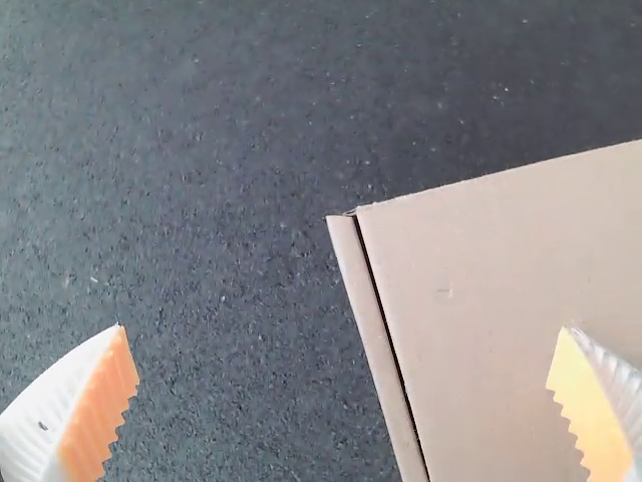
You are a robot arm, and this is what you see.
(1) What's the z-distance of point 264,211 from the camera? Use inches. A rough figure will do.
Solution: 9 inches
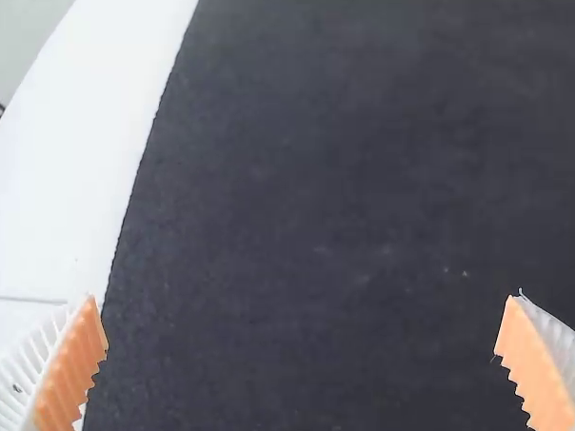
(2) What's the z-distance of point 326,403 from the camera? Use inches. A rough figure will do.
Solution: 14 inches
